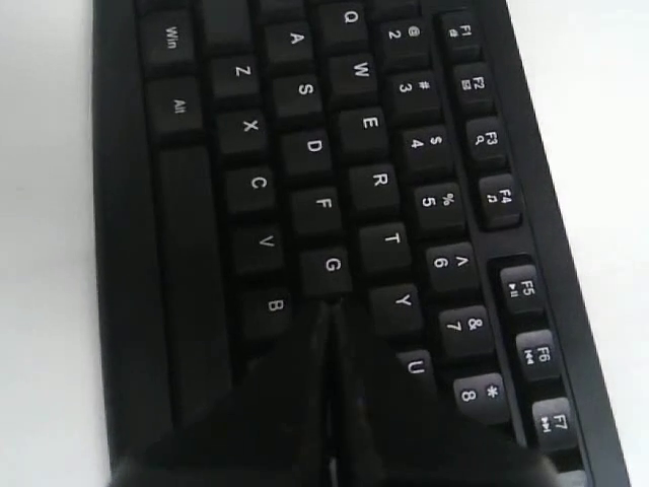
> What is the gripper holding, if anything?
Nothing that can be seen.
> How much distance separates the camera from point (50, 70)?
Estimated at 17.9cm.
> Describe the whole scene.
A black keyboard with white lettering lies on a white surface, turned sideways so its letters read from top to bottom. Only part of it is in view, including letter keys, number keys, the space bar and some function keys. A dark, blurry gripper reaches in from the bottom edge and covers some of the keys.
> How far is point (434, 200) from where the picture was taken?
The camera is 15.5cm from point (434, 200).
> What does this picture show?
It shows a close view from above of a black computer keyboard on a white surface, with a dark gripper at the bottom of the frame.
